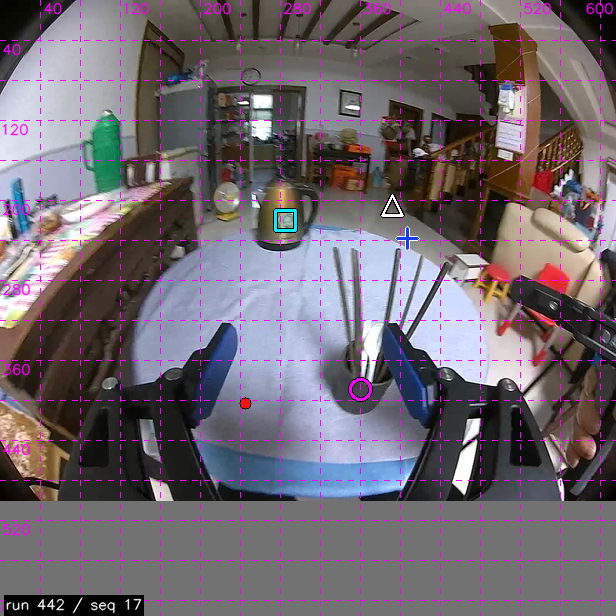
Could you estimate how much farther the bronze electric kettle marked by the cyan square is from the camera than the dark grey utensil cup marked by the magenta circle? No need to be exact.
45 cm

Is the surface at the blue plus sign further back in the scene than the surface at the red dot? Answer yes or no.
yes

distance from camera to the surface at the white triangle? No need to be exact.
365 cm

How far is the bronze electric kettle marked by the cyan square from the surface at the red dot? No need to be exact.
54 cm

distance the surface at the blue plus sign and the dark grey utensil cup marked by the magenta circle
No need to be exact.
252 cm

